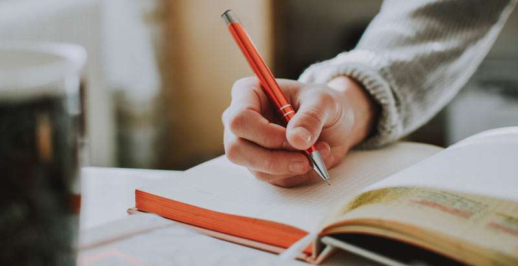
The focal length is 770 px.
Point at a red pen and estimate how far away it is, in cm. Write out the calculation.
Location: (269, 85)
Edges: (225, 11), (329, 183)
Size in pixels = sqrt((329 - 225)**2 + (183 - 11)**2) = 201 px
Real size ~ 13.0 cm
Depth = focal length * real size / size in pixels = 770 * 13.0 / 201 = 49.8 cm
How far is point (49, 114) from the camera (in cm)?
30.9
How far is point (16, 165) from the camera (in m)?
0.31
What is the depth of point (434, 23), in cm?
63.2
